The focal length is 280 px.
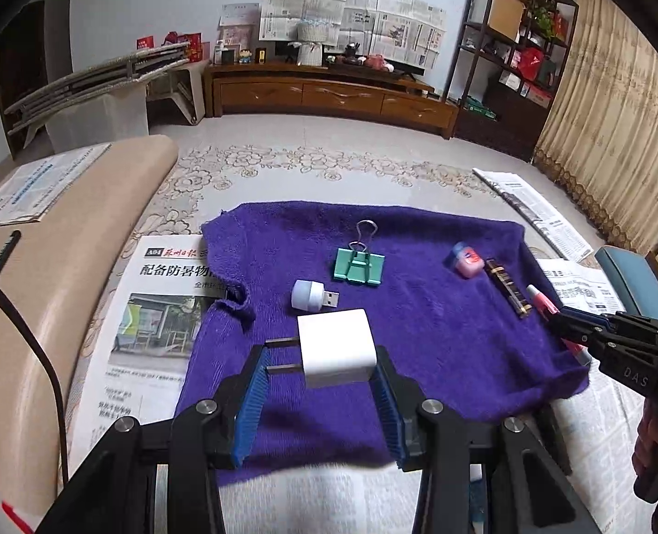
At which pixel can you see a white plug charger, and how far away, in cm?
(336, 347), 10.2 cm

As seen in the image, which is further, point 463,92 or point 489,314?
point 463,92

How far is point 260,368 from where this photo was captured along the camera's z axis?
0.10 metres

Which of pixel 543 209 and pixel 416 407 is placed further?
pixel 543 209

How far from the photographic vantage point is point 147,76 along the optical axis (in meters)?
0.77

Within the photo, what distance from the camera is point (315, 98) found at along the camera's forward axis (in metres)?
1.70

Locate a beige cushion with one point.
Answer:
[46, 255]

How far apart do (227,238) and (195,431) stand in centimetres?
18.5

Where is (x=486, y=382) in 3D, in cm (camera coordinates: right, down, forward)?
(13.2, 9.4, 19.5)

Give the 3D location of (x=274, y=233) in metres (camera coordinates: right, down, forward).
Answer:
(-0.051, -0.032, 0.260)

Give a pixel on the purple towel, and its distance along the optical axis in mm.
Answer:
[439,343], 217 mm

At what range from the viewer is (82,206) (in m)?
0.22

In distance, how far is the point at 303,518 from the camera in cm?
12.1

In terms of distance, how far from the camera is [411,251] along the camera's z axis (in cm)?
28.9

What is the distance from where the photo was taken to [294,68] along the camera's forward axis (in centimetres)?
152.8

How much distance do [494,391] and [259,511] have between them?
7.81 inches

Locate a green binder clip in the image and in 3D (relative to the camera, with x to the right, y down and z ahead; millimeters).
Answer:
(360,264), at (27, -2, 246)

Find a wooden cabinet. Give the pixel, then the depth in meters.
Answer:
(323, 94), 1.683 meters

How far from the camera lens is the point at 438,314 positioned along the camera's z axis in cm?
23.6

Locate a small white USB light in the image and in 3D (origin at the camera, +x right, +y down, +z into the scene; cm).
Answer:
(311,293), at (-1.3, 1.9, 20.8)

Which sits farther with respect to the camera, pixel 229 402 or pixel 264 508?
pixel 264 508

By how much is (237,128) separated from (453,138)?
1.69m
